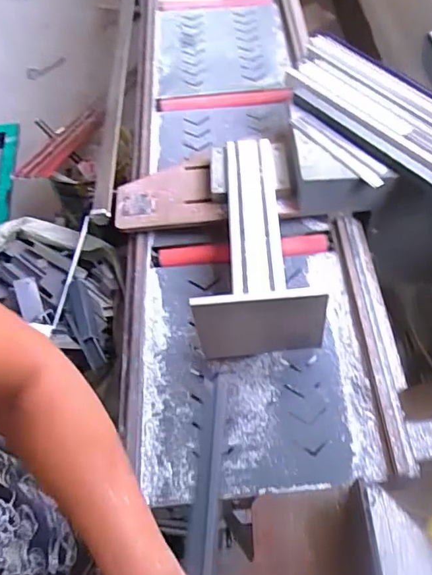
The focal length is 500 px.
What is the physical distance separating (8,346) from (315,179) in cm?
61.0

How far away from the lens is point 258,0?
1410mm

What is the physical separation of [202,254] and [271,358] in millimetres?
245

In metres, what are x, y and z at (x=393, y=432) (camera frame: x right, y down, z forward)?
(0.247, 0.202, 0.675)

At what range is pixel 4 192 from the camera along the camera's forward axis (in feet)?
7.537

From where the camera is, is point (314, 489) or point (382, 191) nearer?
point (314, 489)

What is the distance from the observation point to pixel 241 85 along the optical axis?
1230mm

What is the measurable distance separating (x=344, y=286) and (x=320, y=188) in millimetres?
173

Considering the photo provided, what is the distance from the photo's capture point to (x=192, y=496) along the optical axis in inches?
26.68

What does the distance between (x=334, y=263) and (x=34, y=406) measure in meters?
0.607

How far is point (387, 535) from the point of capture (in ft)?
1.972

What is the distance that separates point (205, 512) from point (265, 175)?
22.46 inches

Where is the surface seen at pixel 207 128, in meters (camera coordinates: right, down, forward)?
(-0.016, -0.358, 1.156)

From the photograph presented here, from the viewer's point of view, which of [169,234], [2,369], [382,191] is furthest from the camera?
[169,234]

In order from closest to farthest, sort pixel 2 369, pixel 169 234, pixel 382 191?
1. pixel 2 369
2. pixel 382 191
3. pixel 169 234

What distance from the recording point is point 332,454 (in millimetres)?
682

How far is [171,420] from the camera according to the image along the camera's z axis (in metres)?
0.740

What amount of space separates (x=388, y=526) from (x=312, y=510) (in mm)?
97

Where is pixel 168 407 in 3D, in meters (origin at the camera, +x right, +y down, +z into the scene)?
(-0.068, 0.178, 0.753)

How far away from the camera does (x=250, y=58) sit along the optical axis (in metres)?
1.279

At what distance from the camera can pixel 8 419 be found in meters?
0.388

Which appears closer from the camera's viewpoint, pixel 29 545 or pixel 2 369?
pixel 2 369

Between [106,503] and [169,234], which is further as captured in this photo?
[169,234]
